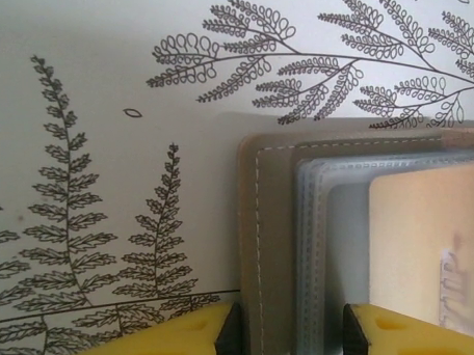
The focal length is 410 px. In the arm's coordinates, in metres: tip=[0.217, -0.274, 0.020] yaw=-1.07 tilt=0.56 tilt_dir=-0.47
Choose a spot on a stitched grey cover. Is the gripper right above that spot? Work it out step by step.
Stitched grey cover: at (269, 236)
Going straight down, the gripper lands at: (293, 322)
Offset right in the picture ≈ -0.006 m
Offset up in the picture ≈ 0.022 m
Picture right, in the arm's axes = (cos(yaw), sin(yaw)) = (cos(-1.07), sin(-1.07)) = (0.480, -0.877)
Picture up, in the arm's axes = (-sin(yaw), cos(yaw)) = (0.877, 0.480)
Move = offset right · picture right + offset up · picture up = -0.006 · (0.480, -0.877) + 0.022 · (0.877, 0.480) = (0.016, 0.016) m
Goal = tip + move = (0.217, -0.274) + (0.016, 0.016) = (0.233, -0.258) m
Distance to move = √(0.016² + 0.016²) = 0.023 m
Lined up (within 0.02 m)? 0.023 ≥ 0.02, so no
